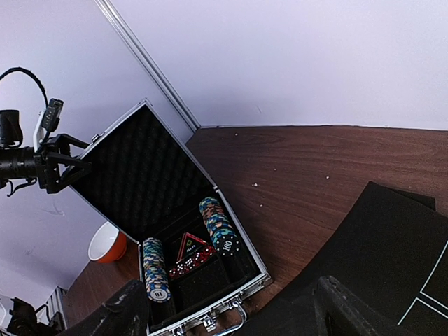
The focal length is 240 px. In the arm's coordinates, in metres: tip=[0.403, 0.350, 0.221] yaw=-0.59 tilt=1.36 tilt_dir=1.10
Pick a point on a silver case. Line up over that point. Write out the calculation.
Silver case: at (206, 316)
Spot straight below the gripper: below the picture
Error right in the picture ~ -0.137 m
Error up in the picture ~ 0.057 m
Picture right, in the arm's axes = (cos(yaw), sin(yaw)) = (cos(-0.59), sin(-0.59)) = (0.831, -0.556)
Picture up, in the arm's axes = (-sin(yaw), cos(yaw)) = (0.556, 0.831)
Move = error right * picture right + error up * picture up = -0.137 * (0.831, -0.556) + 0.057 * (0.556, 0.831) = (-0.082, 0.124) m
Goal = tip + move = (0.403, 0.350) + (-0.082, 0.124) = (0.321, 0.474) m
Length of the move = sqrt((-0.082)**2 + 0.124**2) = 0.149 m
Lined up already (within 0.02 m)? 0.149 >= 0.02, so no
